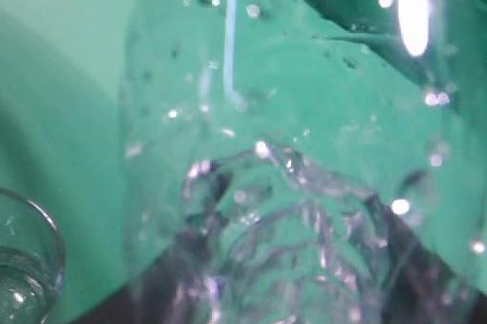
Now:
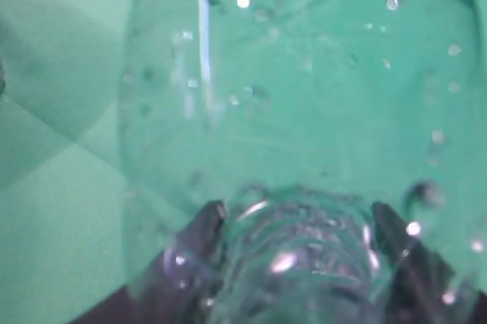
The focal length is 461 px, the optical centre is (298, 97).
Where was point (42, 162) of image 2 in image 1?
out of view
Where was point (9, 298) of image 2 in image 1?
out of view
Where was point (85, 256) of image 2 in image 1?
out of view
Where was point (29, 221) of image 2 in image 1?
out of view
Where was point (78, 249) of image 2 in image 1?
out of view
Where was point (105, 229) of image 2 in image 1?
out of view
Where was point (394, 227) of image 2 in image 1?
on the gripper
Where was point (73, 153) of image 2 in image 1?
out of view
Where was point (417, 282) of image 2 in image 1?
on the gripper
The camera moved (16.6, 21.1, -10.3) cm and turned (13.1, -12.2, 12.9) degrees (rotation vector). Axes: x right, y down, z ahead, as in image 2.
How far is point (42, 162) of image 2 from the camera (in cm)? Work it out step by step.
Same point in image 1: out of view, so can't triangulate
Depth by eye ≈ 26.4 cm
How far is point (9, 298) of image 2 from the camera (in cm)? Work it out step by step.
Same point in image 1: out of view, so can't triangulate
Depth by eye ≈ 19.0 cm
